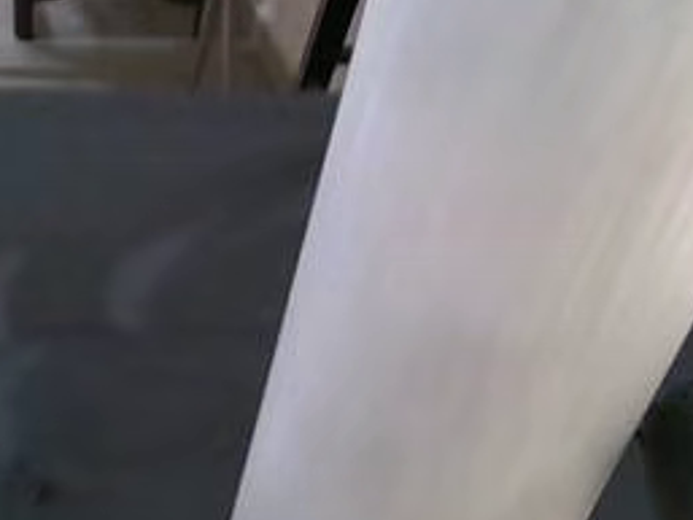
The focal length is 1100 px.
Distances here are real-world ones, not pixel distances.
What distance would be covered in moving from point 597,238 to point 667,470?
23 mm

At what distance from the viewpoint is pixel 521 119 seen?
0.08 meters

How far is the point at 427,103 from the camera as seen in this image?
8.2cm

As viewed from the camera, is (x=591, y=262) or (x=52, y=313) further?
(x=52, y=313)

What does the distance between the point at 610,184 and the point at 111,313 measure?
304 millimetres

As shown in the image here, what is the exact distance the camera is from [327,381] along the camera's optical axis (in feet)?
0.31

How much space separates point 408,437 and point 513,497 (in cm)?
1.1

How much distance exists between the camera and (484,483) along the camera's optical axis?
0.09m

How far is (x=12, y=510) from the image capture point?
0.28m

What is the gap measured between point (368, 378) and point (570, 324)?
0.02 m

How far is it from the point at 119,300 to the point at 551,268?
30.4 cm

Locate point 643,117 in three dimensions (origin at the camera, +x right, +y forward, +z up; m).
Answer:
(0.020, 0.077, 0.009)

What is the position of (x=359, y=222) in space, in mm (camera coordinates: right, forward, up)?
(1, 89, 3)

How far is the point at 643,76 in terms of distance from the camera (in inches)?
2.99

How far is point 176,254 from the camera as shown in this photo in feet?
1.32

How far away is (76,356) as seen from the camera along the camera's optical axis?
13.54 inches

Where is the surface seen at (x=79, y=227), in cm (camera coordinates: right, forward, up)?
(-10.1, 40.6, 1.2)

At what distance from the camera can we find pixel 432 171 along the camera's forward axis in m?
0.08

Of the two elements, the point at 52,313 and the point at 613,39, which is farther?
the point at 52,313

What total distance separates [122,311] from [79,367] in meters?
0.04
